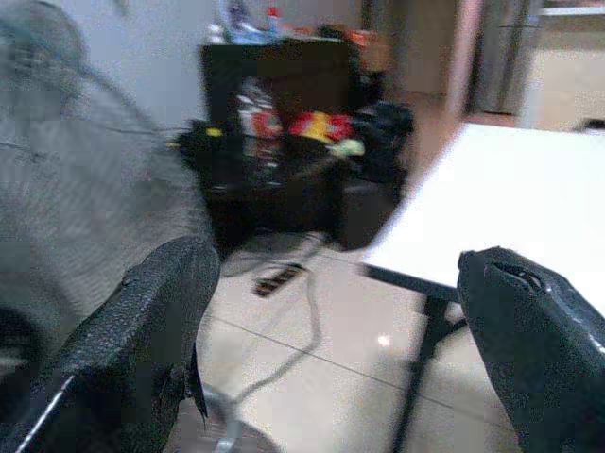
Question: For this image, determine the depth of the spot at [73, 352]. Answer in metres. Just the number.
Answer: 0.057

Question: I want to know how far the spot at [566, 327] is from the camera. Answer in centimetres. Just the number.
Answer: 6.3

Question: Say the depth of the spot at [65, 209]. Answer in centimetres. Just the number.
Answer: 27.5

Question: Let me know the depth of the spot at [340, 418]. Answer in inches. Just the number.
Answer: 35.4

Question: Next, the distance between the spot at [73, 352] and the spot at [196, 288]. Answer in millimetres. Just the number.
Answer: 31

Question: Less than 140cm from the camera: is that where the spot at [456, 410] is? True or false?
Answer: true

